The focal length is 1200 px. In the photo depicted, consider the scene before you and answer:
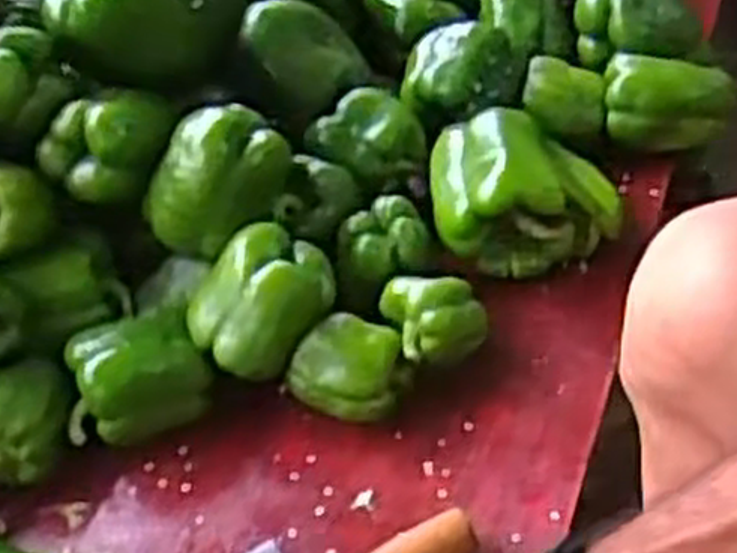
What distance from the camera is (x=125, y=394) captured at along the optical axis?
2.249ft

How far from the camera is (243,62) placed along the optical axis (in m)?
0.819

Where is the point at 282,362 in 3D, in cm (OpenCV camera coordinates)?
(-4.9, 5.0, 69.8)

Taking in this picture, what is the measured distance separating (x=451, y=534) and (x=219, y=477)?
0.152 metres

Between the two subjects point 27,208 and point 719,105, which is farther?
point 719,105

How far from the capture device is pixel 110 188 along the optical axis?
731mm

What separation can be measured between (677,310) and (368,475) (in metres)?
0.252

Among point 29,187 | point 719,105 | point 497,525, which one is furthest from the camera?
point 719,105

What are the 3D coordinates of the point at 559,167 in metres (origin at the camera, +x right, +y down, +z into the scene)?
(0.122, -0.070, 0.764)

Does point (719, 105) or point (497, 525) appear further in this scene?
point (719, 105)

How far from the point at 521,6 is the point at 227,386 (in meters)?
0.390

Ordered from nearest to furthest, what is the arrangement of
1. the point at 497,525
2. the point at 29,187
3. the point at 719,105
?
the point at 497,525
the point at 29,187
the point at 719,105

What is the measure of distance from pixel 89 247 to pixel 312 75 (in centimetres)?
19.7

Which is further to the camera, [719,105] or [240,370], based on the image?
[719,105]

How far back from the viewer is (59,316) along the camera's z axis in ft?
2.386

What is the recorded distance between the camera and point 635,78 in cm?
83.3

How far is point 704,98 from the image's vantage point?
824 mm

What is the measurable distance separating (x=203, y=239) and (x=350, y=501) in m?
0.182

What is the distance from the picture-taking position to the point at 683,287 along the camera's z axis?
19.01 inches

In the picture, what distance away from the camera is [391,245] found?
0.738m

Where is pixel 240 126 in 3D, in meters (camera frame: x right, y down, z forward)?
(-0.075, -0.088, 0.725)

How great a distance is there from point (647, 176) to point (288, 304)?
286 mm

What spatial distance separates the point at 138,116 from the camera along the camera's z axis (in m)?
0.722
